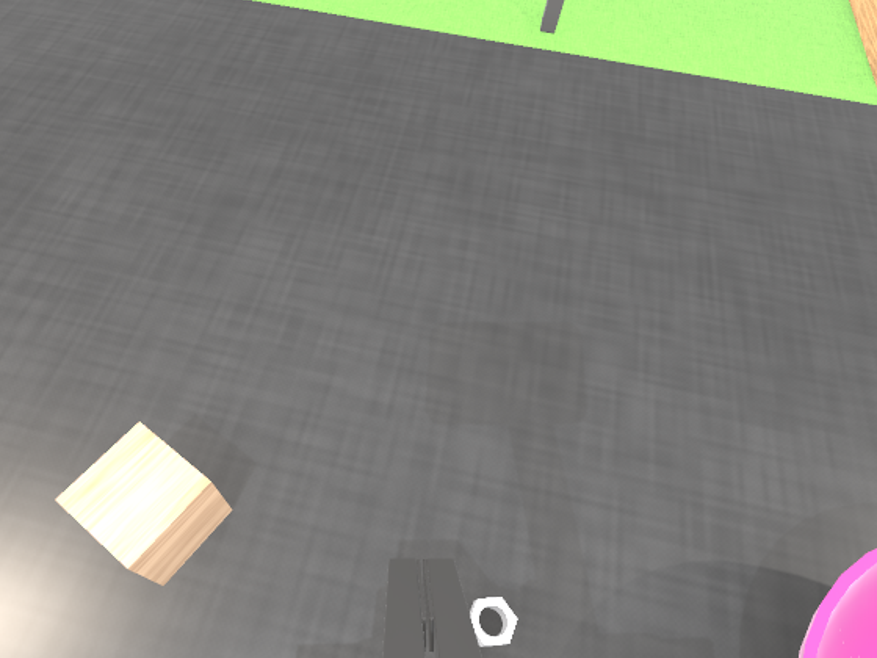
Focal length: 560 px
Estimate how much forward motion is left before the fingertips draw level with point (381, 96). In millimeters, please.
Approx. 171 millimeters.

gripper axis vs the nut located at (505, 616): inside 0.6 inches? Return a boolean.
False

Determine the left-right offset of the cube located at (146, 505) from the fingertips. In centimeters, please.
Left 7.8 centimeters.

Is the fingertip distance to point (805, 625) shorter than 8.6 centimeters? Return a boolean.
False

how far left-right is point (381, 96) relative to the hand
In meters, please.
Left 0.014 meters.

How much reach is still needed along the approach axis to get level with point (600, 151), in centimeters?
Approx. 15.0 centimeters.

